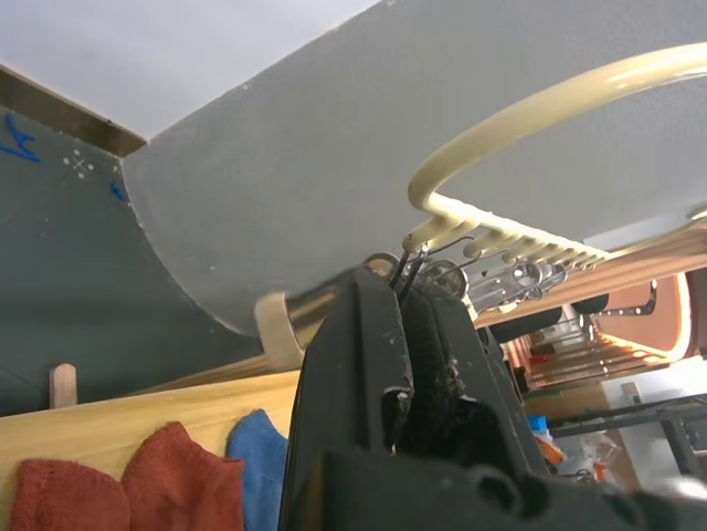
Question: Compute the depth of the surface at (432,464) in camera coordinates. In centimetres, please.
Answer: ~5.0 centimeters

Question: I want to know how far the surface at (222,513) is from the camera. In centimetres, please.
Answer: ~29.3 centimeters

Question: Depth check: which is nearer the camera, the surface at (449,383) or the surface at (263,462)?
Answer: the surface at (449,383)

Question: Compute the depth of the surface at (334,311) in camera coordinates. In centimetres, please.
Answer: ~7.9 centimeters

